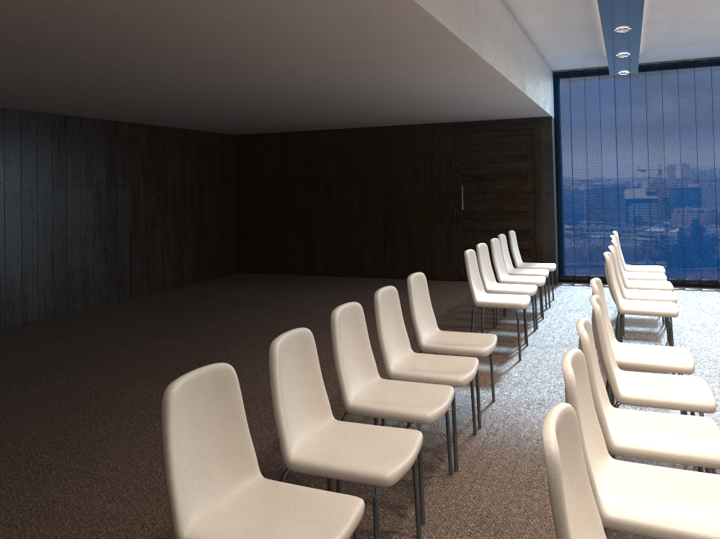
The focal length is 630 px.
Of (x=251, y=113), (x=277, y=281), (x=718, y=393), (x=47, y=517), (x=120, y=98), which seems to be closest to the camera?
(x=47, y=517)

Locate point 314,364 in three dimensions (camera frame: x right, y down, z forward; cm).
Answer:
(-20, 41, 288)

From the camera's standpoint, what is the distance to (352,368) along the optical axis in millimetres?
3334

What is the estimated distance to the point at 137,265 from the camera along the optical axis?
29.8 feet

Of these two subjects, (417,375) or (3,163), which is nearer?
(417,375)

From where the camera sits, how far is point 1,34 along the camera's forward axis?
3648mm

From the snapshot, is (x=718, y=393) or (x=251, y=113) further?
(x=251, y=113)

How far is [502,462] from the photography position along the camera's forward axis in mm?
3596

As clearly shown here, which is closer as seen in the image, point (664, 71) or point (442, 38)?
point (442, 38)

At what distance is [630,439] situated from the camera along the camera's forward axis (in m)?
2.67

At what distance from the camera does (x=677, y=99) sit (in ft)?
28.0

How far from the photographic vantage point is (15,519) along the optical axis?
10.3 ft

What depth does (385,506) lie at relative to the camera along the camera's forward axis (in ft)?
10.4

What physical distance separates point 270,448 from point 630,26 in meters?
4.72

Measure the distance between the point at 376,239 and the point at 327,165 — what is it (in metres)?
1.51

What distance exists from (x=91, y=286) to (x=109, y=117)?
2.20m

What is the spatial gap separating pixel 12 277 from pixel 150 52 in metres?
4.23

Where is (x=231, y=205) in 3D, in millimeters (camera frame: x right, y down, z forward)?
(-2255, -1134, 11100)

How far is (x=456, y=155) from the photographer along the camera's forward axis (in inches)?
379

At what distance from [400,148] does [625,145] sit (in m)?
3.33

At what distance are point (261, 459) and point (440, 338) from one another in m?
1.43

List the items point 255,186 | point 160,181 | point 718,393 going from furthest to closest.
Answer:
point 255,186 > point 160,181 > point 718,393

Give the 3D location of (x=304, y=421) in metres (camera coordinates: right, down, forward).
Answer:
(-0.23, 0.63, 2.77)
